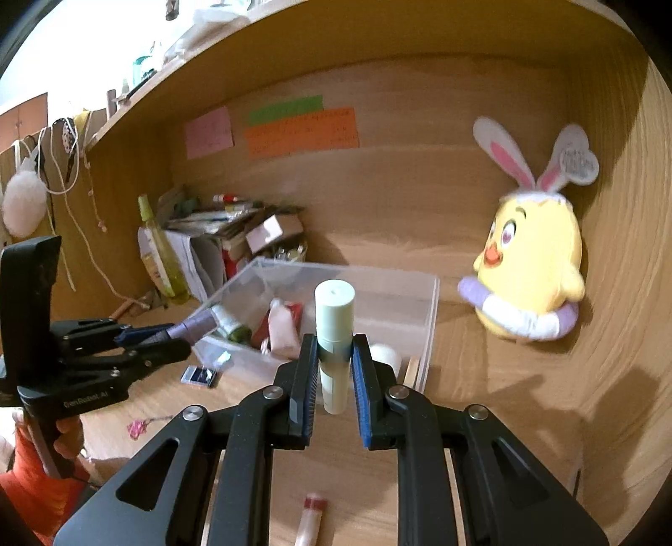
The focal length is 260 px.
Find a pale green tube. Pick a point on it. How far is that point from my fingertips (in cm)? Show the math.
Where the fingertips would meet: at (333, 350), depth ≈ 12.9 cm
Pale green tube: at (333, 336), depth ≈ 10.6 cm
Forward = object depth − fingertip depth = 10.6 − 12.9 = -2.3 cm
Right of the fingertips ≈ 0.0 cm
Down from the fingertips ≈ -1.3 cm
Total distance = √(forward² + right² + down²) = √((-2.3)² + 0.0² + (-1.3)²) = 2.6 cm
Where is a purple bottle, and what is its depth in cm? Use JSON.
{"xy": [195, 328], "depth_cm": 18.7}
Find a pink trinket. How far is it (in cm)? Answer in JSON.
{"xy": [137, 428], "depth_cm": 21.3}
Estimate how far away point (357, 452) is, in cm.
19.6
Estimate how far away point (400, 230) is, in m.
0.40
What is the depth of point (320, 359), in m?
0.12
